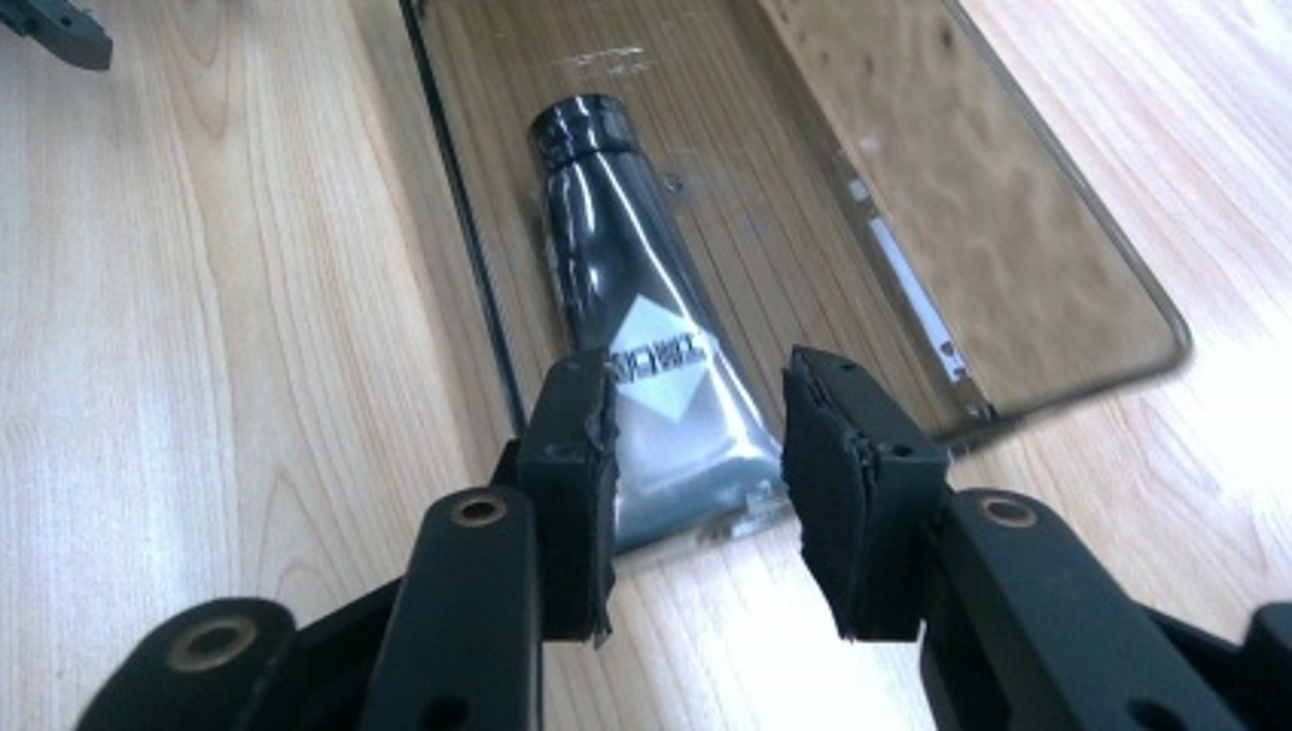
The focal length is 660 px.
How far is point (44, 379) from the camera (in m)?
0.214
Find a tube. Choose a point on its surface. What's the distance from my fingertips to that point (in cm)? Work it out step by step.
Where the fingertips would meet: pixel (696, 415), depth ≈ 11.2 cm
Tube: pixel (696, 449), depth ≈ 19.4 cm
Ahead = object depth - fingertip depth = 19.4 - 11.2 = 8.2 cm
Right of the fingertips ≈ 0.7 cm
Down from the fingertips ≈ 1.6 cm
Total distance = sqrt(ahead^2 + right^2 + down^2) = sqrt(8.2^2 + 0.7^2 + 1.6^2) = 8.4 cm
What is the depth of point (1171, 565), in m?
0.209
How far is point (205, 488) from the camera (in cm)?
20.4
